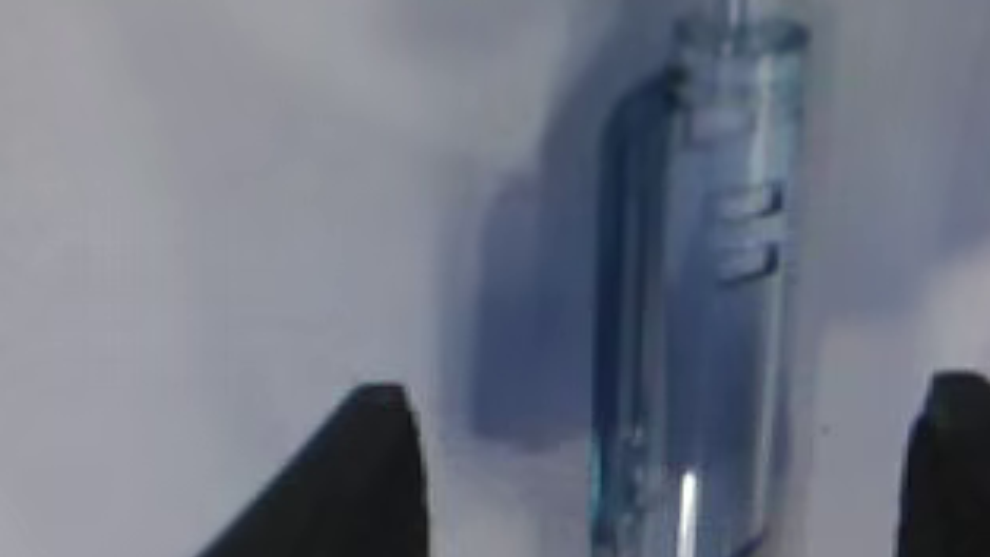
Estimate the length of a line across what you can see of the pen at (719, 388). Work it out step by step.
Real size ≈ 1.6 cm
Edges: (594, 381), (787, 393)
Size in pixels = sqrt((787 - 594)^2 + (393 - 381)^2) = 193 px
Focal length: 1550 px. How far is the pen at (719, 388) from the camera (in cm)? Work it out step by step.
Distance from the camera = focal length * real size / size in pixels = 1550 * 1.6 / 193 = 12.8 cm
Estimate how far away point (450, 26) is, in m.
0.125
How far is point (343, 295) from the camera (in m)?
0.131
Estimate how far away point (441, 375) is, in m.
0.133
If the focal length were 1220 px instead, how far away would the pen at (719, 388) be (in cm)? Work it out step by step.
Distance from the camera = focal length * real size / size in pixels = 1220 * 1.6 / 193 = 10.1 cm
